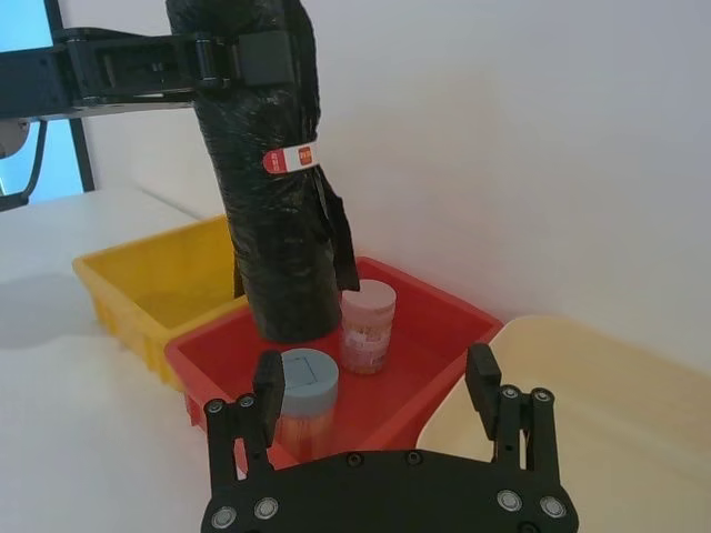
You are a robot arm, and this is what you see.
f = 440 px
**Of point x=440, y=167 and point x=203, y=369, which one is farther from the camera?**
point x=440, y=167

**Checking: how far is point x=123, y=233 from my camera right now (inches)?**
24.8 inches

**If you stretched a string from point x=239, y=349 straight to point x=123, y=233, how long would it be (inches)?**
14.3 inches

**How much is the distance from point x=690, y=23 to point x=440, y=167 (inches)?**
8.2 inches

